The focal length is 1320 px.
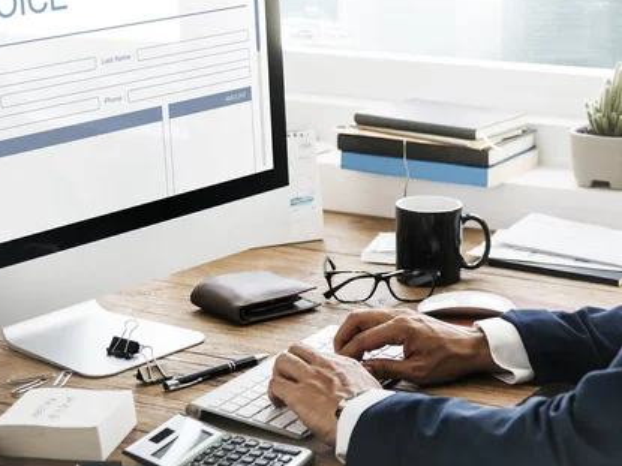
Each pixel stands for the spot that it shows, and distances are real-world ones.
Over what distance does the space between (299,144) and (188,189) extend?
401 millimetres

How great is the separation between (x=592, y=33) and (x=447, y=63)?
10.9 inches

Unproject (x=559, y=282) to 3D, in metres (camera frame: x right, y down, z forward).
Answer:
(0.37, 0.07, 1.96)

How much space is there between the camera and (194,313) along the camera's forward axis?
1.83 metres

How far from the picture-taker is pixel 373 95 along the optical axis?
2598 millimetres

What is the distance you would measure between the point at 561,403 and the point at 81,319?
2.44 ft

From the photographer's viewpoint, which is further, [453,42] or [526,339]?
[453,42]

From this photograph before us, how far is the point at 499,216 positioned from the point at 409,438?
1.02 meters

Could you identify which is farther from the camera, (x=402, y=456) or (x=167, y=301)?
(x=167, y=301)

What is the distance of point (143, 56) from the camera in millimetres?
1679

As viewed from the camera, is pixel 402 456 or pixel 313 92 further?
pixel 313 92

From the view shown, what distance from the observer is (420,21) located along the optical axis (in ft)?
8.53

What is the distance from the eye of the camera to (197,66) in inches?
68.8

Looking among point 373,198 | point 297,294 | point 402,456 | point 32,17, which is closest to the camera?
point 402,456

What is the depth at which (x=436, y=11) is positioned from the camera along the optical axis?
8.44 ft

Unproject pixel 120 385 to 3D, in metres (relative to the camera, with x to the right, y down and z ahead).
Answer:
(-0.22, 0.18, 1.56)

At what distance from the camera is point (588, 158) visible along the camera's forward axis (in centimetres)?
220

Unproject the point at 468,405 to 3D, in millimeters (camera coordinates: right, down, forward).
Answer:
(159, 174, 1327)

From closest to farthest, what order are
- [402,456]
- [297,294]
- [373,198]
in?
[402,456]
[297,294]
[373,198]

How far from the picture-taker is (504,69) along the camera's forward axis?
2459mm

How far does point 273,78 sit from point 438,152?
0.47 metres

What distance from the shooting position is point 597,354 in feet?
5.19

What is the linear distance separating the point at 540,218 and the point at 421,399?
0.91 meters
